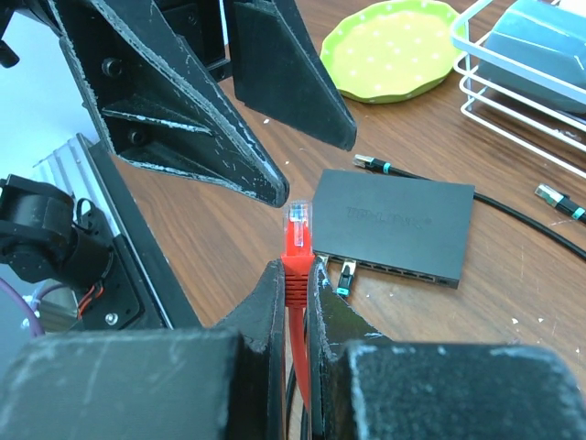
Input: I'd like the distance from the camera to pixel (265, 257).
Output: ~40.6 cm.
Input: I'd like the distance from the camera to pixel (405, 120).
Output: ~44.0 cm.
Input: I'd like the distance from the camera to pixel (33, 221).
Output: ~34.2 cm.
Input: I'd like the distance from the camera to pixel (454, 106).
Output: ~42.8 cm.
